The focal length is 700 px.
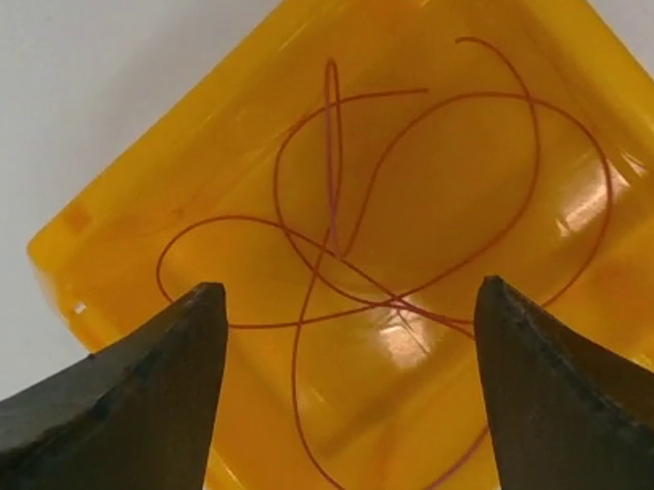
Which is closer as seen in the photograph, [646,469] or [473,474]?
[646,469]

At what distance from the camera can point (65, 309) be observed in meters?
0.212

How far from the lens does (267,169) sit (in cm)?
24.4

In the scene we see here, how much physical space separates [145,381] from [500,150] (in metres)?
0.163

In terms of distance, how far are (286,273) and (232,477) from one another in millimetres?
71

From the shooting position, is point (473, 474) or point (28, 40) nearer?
point (473, 474)

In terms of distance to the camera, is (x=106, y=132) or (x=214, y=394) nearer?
(x=214, y=394)

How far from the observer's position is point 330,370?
25.2 cm

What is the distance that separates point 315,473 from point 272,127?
0.125 metres

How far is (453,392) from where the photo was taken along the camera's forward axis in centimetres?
23.6

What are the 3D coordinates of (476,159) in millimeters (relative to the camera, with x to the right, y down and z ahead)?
(50, -28, 227)

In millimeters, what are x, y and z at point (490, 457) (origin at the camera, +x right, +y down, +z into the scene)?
(45, 58, 191)

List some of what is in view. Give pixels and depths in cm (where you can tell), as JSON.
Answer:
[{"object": "yellow tray", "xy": [156, 196], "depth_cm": 20.0}, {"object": "very thin reddish-brown cable", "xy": [405, 220]}]

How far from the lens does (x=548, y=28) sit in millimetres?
154

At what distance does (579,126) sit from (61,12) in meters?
0.185

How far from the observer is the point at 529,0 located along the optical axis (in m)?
0.153

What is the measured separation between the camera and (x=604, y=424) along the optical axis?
0.074m

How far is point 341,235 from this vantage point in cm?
24.2
